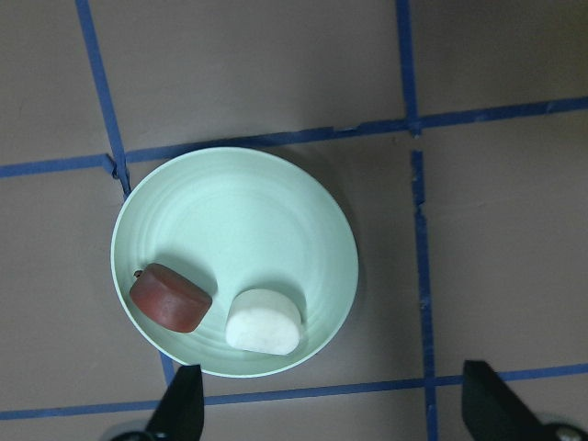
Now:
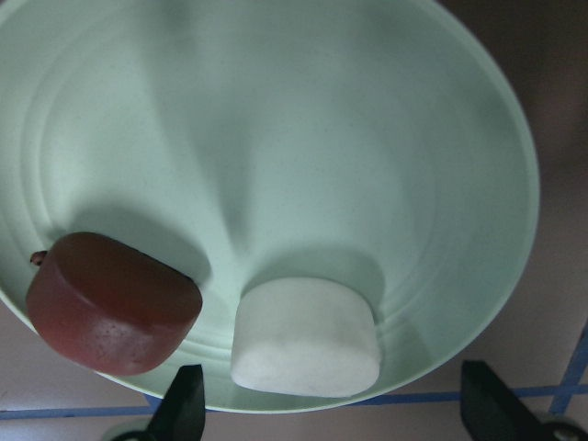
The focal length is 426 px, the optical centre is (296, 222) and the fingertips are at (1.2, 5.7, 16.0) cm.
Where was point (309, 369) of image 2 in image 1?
[262, 326]
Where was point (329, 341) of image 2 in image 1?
[272, 310]
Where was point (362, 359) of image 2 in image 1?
[289, 323]
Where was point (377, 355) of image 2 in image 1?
[298, 327]
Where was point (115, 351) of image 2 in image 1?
[172, 311]
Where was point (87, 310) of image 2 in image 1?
[162, 289]
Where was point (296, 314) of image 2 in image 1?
[257, 300]
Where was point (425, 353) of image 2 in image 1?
[327, 333]
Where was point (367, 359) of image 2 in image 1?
[292, 324]
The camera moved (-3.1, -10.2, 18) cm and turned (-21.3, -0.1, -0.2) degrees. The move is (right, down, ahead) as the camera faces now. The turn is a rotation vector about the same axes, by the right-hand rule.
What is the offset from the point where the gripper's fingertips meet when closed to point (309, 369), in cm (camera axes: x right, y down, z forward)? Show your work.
In image 1: (262, 326)
Lens distortion: small
Corrected for the turn = (262, 326) rotated by (21.3, 0.1, 0.2) degrees = (263, 165)
Disparity in y = 165 - 369 = -204 px
Pixels from centre = 165 - 222 = -57 px
Depth = (focal length * move down - pixels from centre * move ahead) / disparity = (426 * (-10.2) - (-57) * 18) / (-204) = (-4345.2 - (-1026)) / (-204) = -3319.2 / (-204) = 16.3 cm
Right of the camera = (x - centre x) * depth / focal length = (309 - 296) * 16.3 / 426 = 0.5 cm
Down from the camera = (y - centre y) * depth / focal length = (369 - 222) * 16.3 / 426 = 5.6 cm
Offset = (right, down, depth) - fingertips = (0.5, 5.6, 16.3) - (1.2, 5.7, 16.0) = (-0.7, -0.1, 0.3) cm
Between the fingers? yes
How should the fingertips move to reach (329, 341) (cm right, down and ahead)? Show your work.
In image 1: (272, 310)
Lens distortion: small
Corrected for the turn = (272, 310) rotated by (21.3, 0.1, 0.2) degrees = (273, 150)
Disparity in y = 150 - 341 = -191 px
Pixels from centre = 150 - 222 = -72 px
Depth = (focal length * move down - pixels from centre * move ahead) / disparity = (426 * (-10.2) - (-72) * 18) / (-191) = (-4345.2 - (-1296)) / (-191) = -3049.2 / (-191) = 16.0 cm
Right of the camera = (x - centre x) * depth / focal length = (329 - 296) * 16.0 / 426 = 1.2 cm
Down from the camera = (y - centre y) * depth / focal length = (341 - 222) * 16.0 / 426 = 4.5 cm
Offset = (right, down, depth) - fingertips = (1.2, 4.5, 16.0) - (1.2, 5.7, 16.0) = (0.0, -1.2, 0.0) cm
Between the fingers? maybe
